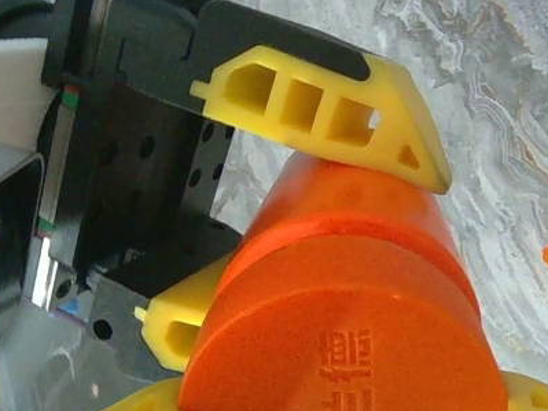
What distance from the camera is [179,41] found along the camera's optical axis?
12.0 cm

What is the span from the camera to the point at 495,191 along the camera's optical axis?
0.337 metres

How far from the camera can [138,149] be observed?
0.150 meters

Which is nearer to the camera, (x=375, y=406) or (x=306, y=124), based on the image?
(x=375, y=406)

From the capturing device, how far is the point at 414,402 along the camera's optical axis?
7.4cm

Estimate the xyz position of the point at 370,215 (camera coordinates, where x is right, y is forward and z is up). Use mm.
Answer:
(17, 96, -2)

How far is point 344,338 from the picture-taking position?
2.90 inches

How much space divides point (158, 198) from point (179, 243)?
1.6 cm

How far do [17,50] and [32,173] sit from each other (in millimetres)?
37

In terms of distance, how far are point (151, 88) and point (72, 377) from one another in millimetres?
672

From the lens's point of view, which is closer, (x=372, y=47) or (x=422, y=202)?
(x=422, y=202)

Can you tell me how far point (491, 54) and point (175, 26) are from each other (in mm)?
293

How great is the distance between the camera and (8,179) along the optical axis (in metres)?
0.097

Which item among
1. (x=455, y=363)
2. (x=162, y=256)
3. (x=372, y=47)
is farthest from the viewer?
(x=372, y=47)

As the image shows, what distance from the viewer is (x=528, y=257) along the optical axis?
316 mm

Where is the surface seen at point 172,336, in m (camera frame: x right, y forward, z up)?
(-0.026, 0.144, -0.034)

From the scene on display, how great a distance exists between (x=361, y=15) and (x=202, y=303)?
0.357 metres

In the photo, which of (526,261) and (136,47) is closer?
(136,47)

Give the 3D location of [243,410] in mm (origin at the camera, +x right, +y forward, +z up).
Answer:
(-4, 78, -29)

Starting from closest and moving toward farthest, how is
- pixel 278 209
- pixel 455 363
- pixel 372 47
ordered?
pixel 455 363
pixel 278 209
pixel 372 47

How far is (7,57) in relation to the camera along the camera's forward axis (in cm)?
12.6

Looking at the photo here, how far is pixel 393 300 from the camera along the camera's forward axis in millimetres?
71

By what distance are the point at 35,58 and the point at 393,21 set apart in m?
0.336
